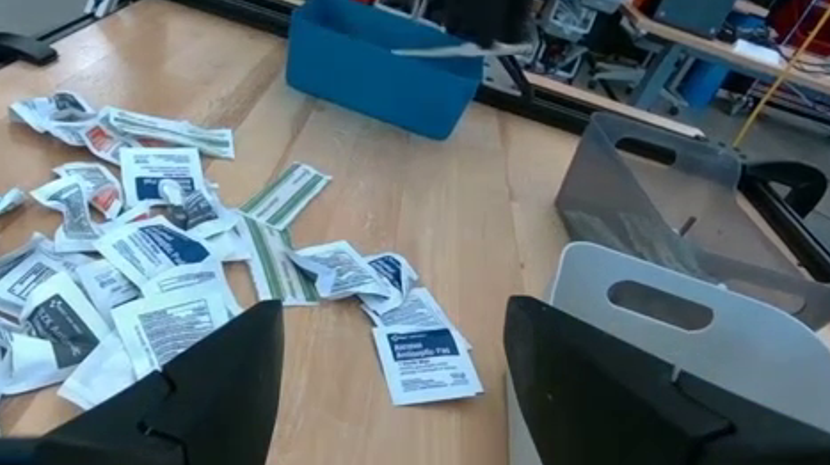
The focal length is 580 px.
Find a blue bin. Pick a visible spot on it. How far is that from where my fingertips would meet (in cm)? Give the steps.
Where the fingertips would meet: at (394, 317), depth ≈ 10.9 cm
Blue bin: at (407, 91), depth ≈ 53.2 cm
Ahead = object depth - fingertip depth = 53.2 - 10.9 = 42.3 cm
Right of the fingertips ≈ 5.4 cm
Down from the fingertips ≈ -13.7 cm
Total distance = √(ahead² + right² + down²) = √(42.3² + 5.4² + (-13.7)²) = 44.8 cm
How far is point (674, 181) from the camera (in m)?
0.514
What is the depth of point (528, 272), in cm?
41.6
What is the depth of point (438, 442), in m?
0.278
